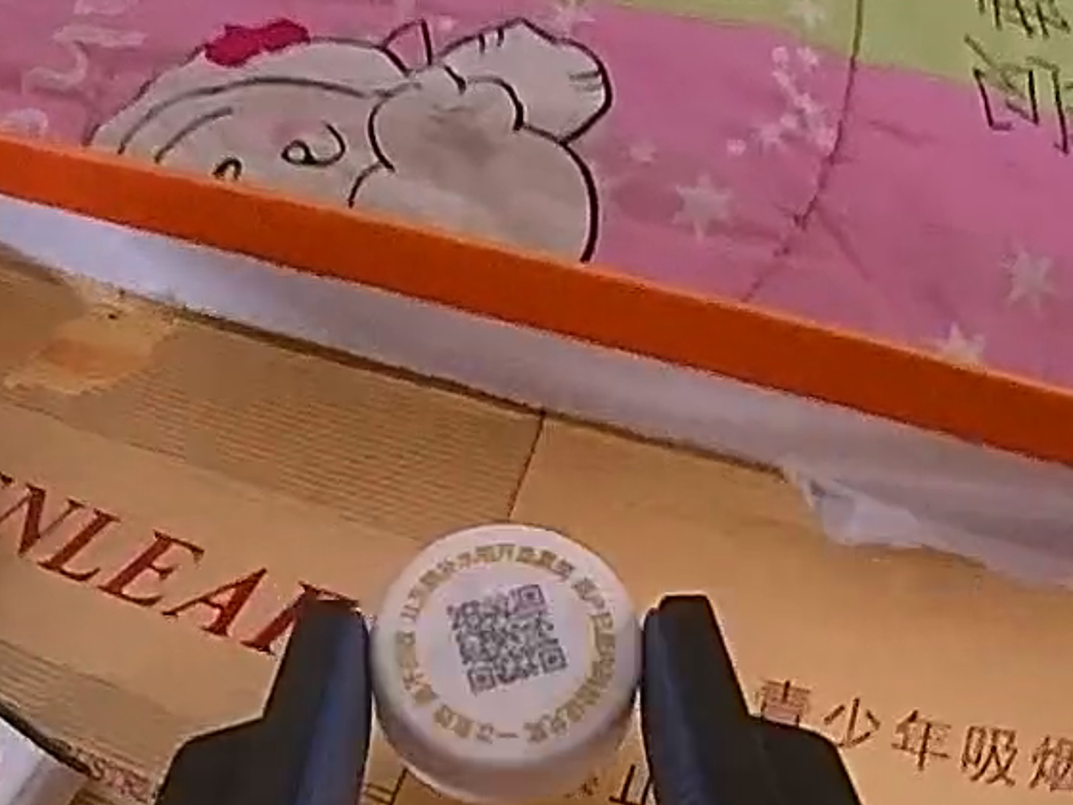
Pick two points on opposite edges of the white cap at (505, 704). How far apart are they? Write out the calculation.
Real span ≈ 3.1 cm
Edges: (505, 524), (505, 804)
Apparent span = 804 − 524 = 280 px
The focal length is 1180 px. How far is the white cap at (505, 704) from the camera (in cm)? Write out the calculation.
Distance = focal length × real span ÷ apparent span = 1180 × 3.1 ÷ 280 = 13.1 cm
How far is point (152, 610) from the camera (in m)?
0.152
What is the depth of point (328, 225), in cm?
15.6
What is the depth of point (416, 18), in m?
0.228
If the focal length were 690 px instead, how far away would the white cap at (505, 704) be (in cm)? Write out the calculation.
Distance = focal length × real span ÷ apparent span = 690 × 3.1 ÷ 280 = 7.6 cm
